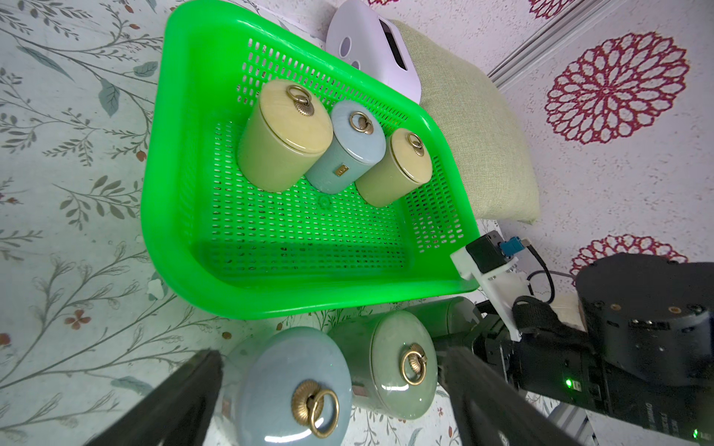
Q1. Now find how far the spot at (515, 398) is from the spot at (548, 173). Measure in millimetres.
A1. 758 millimetres

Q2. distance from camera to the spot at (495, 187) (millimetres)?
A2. 401 millimetres

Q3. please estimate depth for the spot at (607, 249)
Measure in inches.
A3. 21.3 inches

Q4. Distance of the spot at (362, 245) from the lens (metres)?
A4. 0.346 metres

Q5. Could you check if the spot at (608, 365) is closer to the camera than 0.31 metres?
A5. yes

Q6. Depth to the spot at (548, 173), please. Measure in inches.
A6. 24.8 inches

